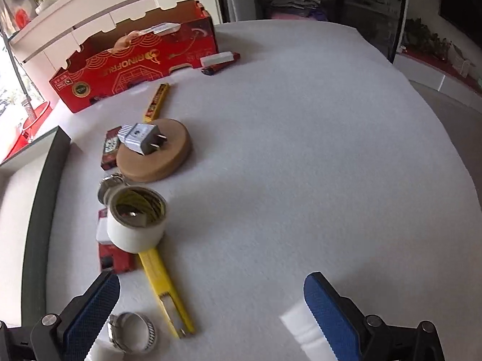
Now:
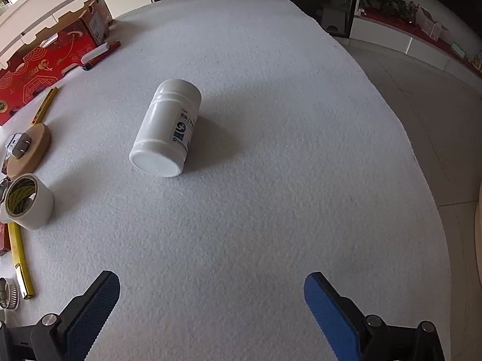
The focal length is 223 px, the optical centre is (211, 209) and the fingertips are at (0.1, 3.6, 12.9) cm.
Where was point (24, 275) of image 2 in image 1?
[180, 308]
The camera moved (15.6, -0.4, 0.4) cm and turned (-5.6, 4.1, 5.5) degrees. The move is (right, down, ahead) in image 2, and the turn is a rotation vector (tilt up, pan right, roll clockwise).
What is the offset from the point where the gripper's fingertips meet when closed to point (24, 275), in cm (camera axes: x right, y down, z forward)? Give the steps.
In image 1: (180, 308)
Lens distortion: too large to triangulate
Depth by eye ~ 15.3 cm
Right of the camera ~ -18.2 cm
Down from the camera ~ 6.5 cm
From the fingertips = (right, down, depth) - fingertips = (-18.2, 6.5, 15.3) - (0.1, 3.6, 12.9) = (-18.3, 2.9, 2.4) cm
If I closed now, would that point be between the fingertips? no
